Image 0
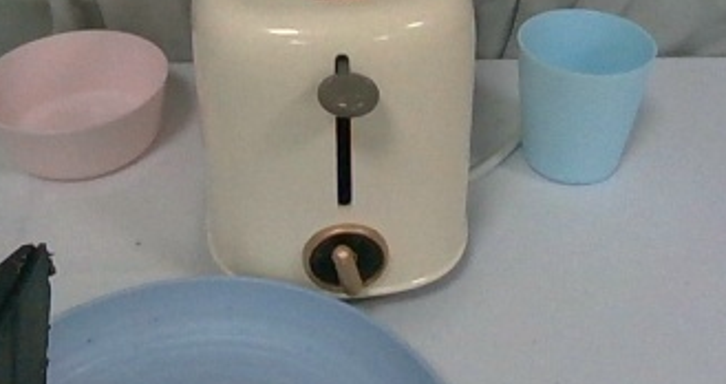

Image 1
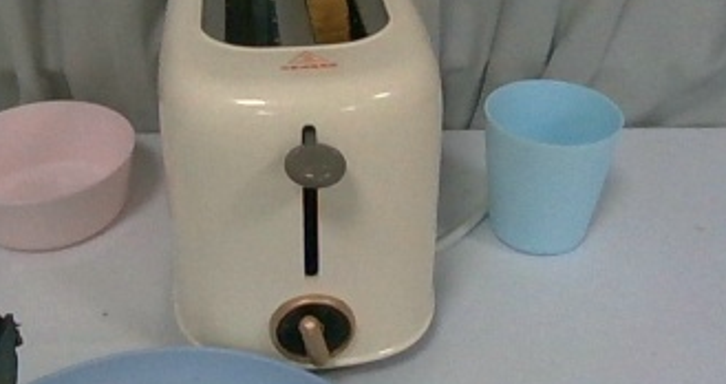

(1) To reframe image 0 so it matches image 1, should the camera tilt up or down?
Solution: up
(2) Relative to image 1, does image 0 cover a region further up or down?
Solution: down
